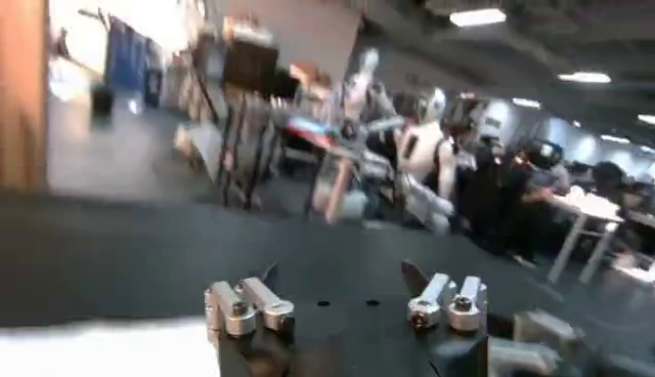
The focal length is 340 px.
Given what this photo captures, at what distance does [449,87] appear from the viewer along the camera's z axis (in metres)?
6.777

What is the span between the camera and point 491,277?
0.676m

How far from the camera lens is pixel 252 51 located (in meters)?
2.150

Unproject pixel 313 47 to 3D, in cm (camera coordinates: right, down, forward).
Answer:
(-25.1, -314.0, 751.5)

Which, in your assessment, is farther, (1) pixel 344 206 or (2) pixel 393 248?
(1) pixel 344 206

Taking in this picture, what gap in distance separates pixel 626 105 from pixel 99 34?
28.575ft

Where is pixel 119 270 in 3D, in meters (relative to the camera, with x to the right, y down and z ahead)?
(-0.236, 0.095, 0.385)

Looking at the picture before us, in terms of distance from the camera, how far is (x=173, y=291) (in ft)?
1.243

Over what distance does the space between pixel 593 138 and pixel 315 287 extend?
269.10 inches

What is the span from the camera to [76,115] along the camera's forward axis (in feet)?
13.420

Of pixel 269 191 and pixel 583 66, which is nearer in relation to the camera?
pixel 269 191

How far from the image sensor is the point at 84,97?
498.4cm

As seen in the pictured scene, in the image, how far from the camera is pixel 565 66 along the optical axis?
5606 mm

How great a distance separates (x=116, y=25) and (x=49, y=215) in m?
6.908

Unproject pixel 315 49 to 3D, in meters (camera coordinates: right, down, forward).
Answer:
(-0.206, -3.104, 7.541)

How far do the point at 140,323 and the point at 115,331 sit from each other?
2.2cm

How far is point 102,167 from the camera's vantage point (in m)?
2.791

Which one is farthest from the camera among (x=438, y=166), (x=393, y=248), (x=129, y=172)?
(x=129, y=172)

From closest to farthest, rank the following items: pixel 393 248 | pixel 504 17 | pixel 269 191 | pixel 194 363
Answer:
pixel 194 363, pixel 393 248, pixel 269 191, pixel 504 17

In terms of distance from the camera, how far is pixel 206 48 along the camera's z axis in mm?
2806

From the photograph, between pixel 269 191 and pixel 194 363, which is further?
pixel 269 191

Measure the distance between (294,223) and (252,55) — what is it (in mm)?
1807

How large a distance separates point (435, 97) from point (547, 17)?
16.427 feet
